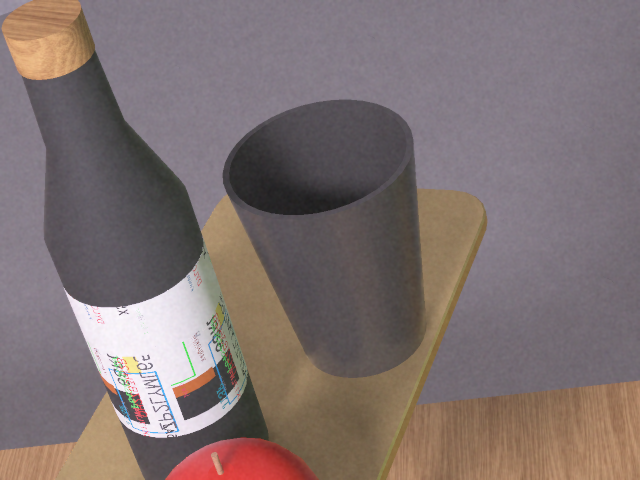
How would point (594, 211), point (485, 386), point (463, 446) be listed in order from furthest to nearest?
1. point (594, 211)
2. point (485, 386)
3. point (463, 446)

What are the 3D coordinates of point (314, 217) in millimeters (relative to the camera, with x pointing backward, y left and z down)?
(-662, 2, -9)

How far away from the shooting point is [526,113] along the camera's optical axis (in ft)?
8.40

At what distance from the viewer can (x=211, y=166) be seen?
8.644 ft

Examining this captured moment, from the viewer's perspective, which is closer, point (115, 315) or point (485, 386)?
point (115, 315)

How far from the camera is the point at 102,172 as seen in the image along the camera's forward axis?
1.981 ft

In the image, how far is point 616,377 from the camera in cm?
207.4

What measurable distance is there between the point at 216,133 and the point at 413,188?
2032mm

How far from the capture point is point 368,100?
2.69 metres

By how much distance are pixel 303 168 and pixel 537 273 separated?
1556 millimetres

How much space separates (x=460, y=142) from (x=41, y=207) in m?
0.70

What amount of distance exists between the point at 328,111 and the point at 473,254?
118mm

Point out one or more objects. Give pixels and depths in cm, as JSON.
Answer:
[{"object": "bottle", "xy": [129, 253], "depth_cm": 61.4}]

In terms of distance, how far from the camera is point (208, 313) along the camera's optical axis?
2.142 feet

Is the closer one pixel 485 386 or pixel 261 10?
pixel 485 386

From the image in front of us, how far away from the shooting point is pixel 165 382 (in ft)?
2.15

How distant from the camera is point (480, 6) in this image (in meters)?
2.84

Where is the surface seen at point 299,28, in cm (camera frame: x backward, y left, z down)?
(-291.1, 3.7, -38.5)
